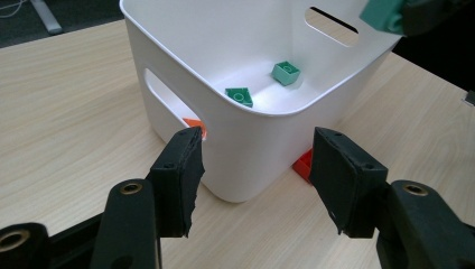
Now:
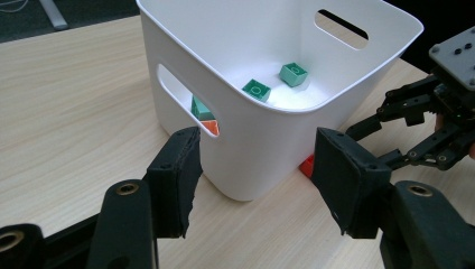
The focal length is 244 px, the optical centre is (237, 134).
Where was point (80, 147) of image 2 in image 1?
[72, 153]
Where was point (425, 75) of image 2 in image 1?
[420, 70]
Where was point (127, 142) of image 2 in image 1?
[119, 147]
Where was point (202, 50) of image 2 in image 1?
[191, 52]
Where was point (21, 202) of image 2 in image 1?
[13, 211]
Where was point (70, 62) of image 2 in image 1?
[60, 67]
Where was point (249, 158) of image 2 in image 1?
[237, 161]
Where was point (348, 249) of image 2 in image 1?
[343, 247]
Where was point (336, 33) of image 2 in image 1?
[329, 29]
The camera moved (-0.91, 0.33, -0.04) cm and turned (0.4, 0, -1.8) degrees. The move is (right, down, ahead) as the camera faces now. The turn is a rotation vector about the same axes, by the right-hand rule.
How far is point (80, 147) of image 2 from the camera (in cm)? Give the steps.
In image 1: (72, 153)
Lens distortion: small
Corrected for the turn = (72, 153) rotated by (-0.4, 0, 1.8) degrees = (71, 150)
Shift in x = 71 - 80 = -9 px, too small to triangulate
Depth: about 26.4 cm
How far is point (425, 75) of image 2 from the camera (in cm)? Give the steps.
In image 1: (420, 70)
Lens distortion: small
Corrected for the turn = (420, 70) rotated by (-0.4, 0, 1.8) degrees = (422, 78)
Shift in x = 422 - 425 = -3 px, too small to triangulate
Depth: about 49.6 cm
